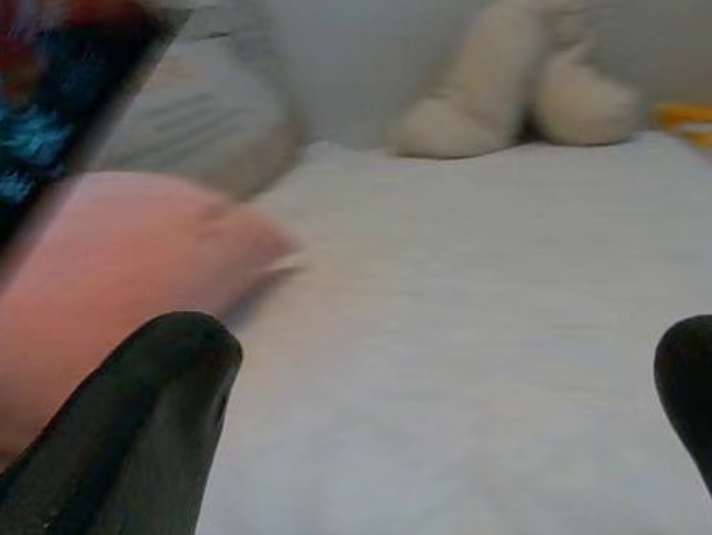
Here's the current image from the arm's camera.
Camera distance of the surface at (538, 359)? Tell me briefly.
The range from the camera to the surface at (538, 359) is 53.8 cm.
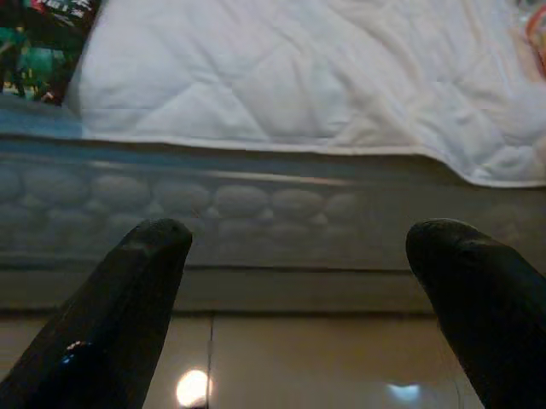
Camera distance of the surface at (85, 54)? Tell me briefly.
The range from the camera to the surface at (85, 54) is 33.2 cm.
